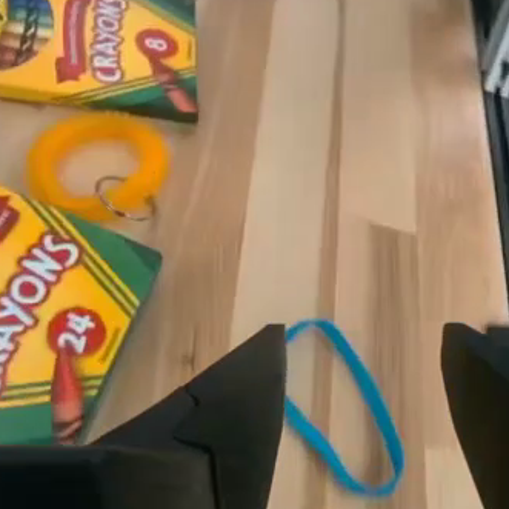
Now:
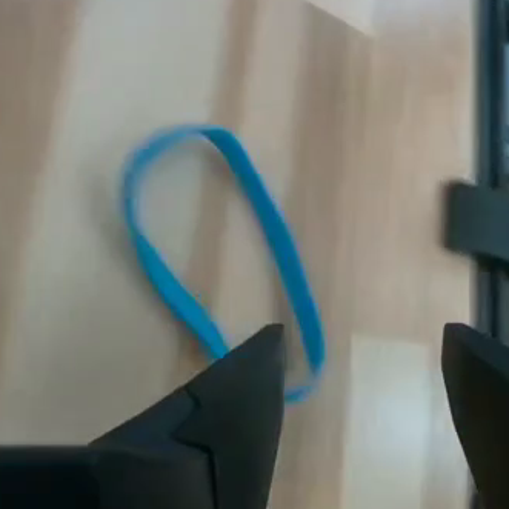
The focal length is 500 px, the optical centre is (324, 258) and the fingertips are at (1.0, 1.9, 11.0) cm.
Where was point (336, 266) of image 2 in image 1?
[406, 395]
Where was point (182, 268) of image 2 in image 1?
[308, 412]
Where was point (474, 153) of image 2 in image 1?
[507, 299]
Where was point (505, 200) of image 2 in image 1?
out of view
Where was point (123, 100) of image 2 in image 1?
[267, 312]
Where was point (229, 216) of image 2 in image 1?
[334, 374]
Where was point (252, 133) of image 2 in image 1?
[344, 318]
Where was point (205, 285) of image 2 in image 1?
[322, 421]
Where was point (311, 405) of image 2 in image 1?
[398, 496]
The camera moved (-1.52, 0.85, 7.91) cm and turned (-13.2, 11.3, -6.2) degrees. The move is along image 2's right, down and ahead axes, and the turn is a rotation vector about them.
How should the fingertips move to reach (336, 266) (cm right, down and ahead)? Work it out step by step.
Same point in image 1: (406, 395)
Lens distortion: small
With the camera's turn undone = (406, 395) rotated by (13.2, -11.3, 6.2) degrees = (297, 278)
Parallax in x = 297 - 336 = -39 px
Pixels from centre = 297 - 324 = -27 px
Depth = (focal length * move right - pixels from centre * move ahead) / parallax = (500 * (-1.52) - (-27) * 7.91) / (-39) = (-760 - (-213.57)) / (-39) = -546.43 / (-39) = 14.0 cm
Right of the camera = (x - centre x) * depth / focal length = (336 - 324) * 14.0 / 500 = 0.3 cm
Down from the camera = (y - centre y) * depth / focal length = (266 - 258) * 14.0 / 500 = 0.2 cm
Offset = (right, down, depth) - fingertips = (0.3, 0.2, 14.0) - (1.0, 1.9, 11.0) = (-0.7, -1.7, 3.0) cm
Would the fingertips close on that exact spot? no
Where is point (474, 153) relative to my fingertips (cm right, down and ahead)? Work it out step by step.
Same point in image 1: (507, 299)
Lens distortion: small
With the camera's turn undone = (507, 299) rotated by (13.2, -11.3, 6.2) degrees = (403, 197)
Parallax in x = 403 - 474 = -71 px
Pixels from centre = 403 - 324 = 79 px
Depth = (focal length * move right - pixels from centre * move ahead) / parallax = (500 * (-1.52) - 79 * 7.91) / (-71) = (-760 - 624.89) / (-71) = -1384.89 / (-71) = 19.5 cm
Right of the camera = (x - centre x) * depth / focal length = (474 - 324) * 19.5 / 500 = 5.8 cm
Down from the camera = (y - centre y) * depth / focal length = (153 - 258) * 19.5 / 500 = -4.1 cm
Offset = (right, down, depth) - fingertips = (5.8, -4.1, 19.5) - (1.0, 1.9, 11.0) = (4.8, -6.0, 8.5) cm
Would the fingertips close on that exact spot? no
